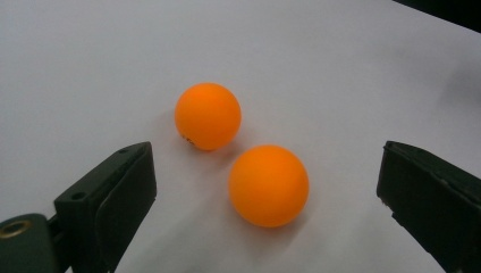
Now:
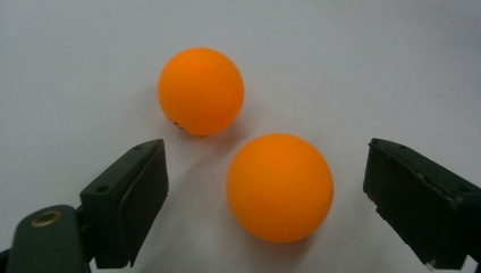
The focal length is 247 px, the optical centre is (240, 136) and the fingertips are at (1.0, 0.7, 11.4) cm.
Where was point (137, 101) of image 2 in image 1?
[155, 123]
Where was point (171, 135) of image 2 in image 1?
[183, 149]
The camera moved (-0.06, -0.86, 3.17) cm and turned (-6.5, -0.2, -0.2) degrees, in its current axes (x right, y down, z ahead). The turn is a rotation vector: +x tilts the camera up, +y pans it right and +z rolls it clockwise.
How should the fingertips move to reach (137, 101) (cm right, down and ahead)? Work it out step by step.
Same point in image 1: (155, 123)
Lens distortion: small
Corrected for the turn = (155, 123) rotated by (6.5, 0.2, 0.2) degrees = (155, 94)
Shift in x = 155 − 137 = 18 px
Pixels from centre = 155 − 240 = -85 px
Depth = (focal length × move right − pixels from centre × move ahead) ÷ shift = (247 × (-0.06) − (-85) × 3.17) ÷ 18 = (-14.82 − (-269.45)) ÷ 18 = 254.63 ÷ 18 = 14.1 cm
Right of the camera = (x − centre x) × depth ÷ focal length = (137 − 240) × 14.1 ÷ 247 = -5.9 cm
Down from the camera = (y − centre y) × depth ÷ focal length = (101 − 136) × 14.1 ÷ 247 = -2.0 cm
From the fingertips = (right, down, depth) − fingertips = (-5.9, -2.0, 14.1) − (1.0, 0.7, 11.4) = (-6.9, -2.7, 2.7) cm
Between the fingers? no
